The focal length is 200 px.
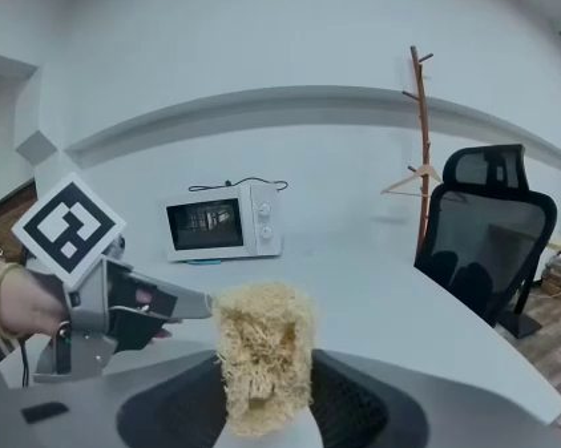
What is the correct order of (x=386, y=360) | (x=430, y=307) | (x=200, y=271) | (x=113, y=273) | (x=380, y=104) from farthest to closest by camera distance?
(x=380, y=104) → (x=200, y=271) → (x=430, y=307) → (x=386, y=360) → (x=113, y=273)

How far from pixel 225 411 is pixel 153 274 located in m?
0.690

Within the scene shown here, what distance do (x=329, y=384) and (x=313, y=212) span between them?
1.091m

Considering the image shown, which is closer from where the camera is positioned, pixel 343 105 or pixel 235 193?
pixel 235 193

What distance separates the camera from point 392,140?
3.533 ft

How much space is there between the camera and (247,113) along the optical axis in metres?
1.059

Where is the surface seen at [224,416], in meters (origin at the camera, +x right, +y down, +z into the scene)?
(-0.030, 0.104, 0.077)

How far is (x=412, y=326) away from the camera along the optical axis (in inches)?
11.53

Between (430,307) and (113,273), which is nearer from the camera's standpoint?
(113,273)

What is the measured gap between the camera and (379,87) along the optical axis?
900mm

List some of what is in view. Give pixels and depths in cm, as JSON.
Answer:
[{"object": "sponge", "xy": [265, 352], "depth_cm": 8.8}]

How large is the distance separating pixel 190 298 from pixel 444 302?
484 millimetres

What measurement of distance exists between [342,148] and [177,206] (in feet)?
2.950

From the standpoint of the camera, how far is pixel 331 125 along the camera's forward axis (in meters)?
1.070

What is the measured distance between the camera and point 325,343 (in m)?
0.281

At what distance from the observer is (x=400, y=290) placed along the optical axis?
417 millimetres

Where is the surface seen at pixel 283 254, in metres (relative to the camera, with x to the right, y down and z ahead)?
(0.013, 0.110, 0.716)

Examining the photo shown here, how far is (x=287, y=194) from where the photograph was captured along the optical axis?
1.130 m
